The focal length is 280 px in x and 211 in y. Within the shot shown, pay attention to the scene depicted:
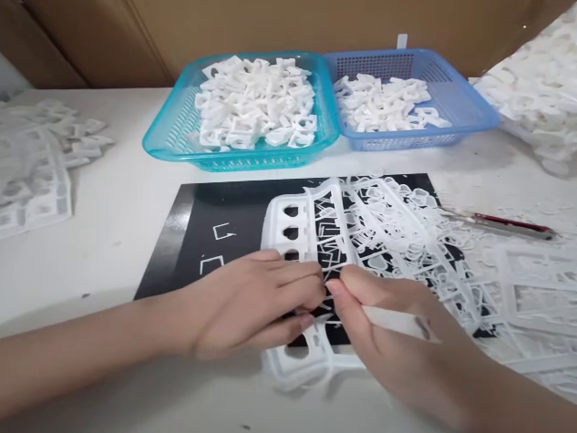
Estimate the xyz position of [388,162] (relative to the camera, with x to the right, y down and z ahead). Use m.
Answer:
(0.125, -0.088, 0.335)

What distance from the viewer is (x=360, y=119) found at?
13.49 inches

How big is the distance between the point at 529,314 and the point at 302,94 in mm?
405

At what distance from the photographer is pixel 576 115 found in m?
0.244

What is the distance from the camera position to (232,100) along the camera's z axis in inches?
15.00

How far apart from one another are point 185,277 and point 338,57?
0.457m

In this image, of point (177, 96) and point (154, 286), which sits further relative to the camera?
point (177, 96)

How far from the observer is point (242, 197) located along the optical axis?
337mm

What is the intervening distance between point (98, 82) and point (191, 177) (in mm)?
359

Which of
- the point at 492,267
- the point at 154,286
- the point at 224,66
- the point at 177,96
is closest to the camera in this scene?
the point at 492,267

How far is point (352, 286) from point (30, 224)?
1.174 ft

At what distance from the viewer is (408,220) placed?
0.930 feet

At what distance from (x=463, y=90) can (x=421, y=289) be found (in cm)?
35.4

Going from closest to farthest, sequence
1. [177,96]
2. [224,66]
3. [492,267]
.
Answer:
[492,267], [177,96], [224,66]

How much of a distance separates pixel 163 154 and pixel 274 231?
15.6 centimetres

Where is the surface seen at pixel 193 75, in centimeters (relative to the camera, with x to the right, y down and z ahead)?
(-14.0, -27.1, 38.8)

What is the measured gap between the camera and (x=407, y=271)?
0.867 ft

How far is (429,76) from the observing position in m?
0.380

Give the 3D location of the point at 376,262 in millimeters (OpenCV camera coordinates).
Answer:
(83, 55, 273)

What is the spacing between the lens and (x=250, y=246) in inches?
12.06

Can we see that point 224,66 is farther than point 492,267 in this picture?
Yes

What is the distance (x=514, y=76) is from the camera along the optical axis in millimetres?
272

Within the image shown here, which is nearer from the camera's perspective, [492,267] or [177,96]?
[492,267]
